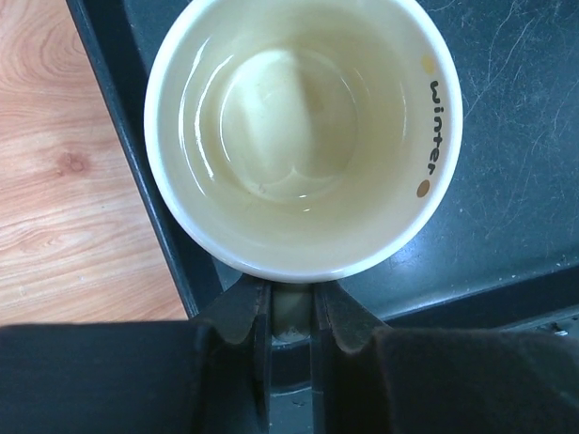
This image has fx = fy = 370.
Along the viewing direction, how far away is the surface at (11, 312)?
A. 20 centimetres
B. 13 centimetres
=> A.
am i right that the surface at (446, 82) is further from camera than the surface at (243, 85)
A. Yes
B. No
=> B.
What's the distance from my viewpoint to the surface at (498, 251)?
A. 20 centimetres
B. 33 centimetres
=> A.
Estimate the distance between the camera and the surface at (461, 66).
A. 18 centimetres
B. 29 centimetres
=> A.
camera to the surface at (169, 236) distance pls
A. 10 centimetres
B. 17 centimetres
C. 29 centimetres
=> B.
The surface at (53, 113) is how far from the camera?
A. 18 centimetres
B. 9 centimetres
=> A.
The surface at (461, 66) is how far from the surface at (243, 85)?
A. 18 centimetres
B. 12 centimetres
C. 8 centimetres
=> B.
